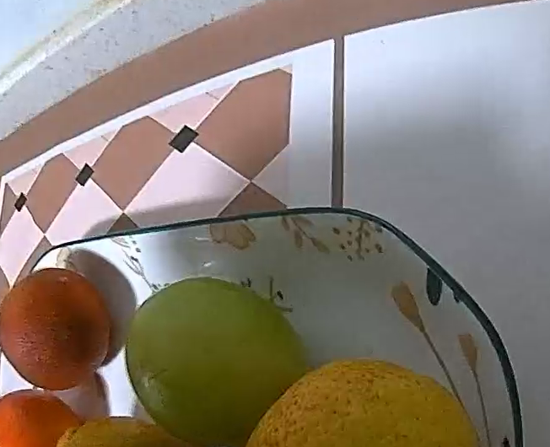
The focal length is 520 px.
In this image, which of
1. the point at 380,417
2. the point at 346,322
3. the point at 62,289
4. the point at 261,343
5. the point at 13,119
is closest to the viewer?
the point at 380,417

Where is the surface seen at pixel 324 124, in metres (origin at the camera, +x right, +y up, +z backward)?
(0.019, 0.040, -0.205)

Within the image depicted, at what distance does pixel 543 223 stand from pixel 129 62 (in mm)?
242

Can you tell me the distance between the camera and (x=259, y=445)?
0.338 ft

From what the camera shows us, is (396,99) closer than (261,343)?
No

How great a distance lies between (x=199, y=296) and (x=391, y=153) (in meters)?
0.086

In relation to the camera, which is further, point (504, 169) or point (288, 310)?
point (288, 310)

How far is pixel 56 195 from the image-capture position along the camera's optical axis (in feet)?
1.022

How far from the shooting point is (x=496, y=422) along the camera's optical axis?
0.121 m

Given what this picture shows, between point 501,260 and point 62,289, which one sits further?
point 62,289

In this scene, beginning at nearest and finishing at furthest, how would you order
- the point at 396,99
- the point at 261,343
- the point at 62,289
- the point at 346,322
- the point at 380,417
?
the point at 380,417, the point at 261,343, the point at 346,322, the point at 396,99, the point at 62,289

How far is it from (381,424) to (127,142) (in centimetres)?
22.7

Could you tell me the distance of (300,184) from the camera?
20.5 centimetres

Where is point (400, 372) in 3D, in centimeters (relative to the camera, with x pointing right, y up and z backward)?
(2.6, -3.1, -10.5)

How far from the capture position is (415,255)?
141 millimetres

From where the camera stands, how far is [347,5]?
0.213m

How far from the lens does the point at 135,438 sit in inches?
6.73

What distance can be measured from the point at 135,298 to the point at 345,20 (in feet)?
0.499

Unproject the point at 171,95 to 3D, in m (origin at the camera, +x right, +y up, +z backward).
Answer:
(-0.055, 0.068, -0.264)

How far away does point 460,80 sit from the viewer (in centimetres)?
17.6

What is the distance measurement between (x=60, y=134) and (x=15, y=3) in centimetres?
10.1

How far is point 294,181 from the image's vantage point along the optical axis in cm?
20.7

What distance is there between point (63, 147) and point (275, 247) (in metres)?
0.206
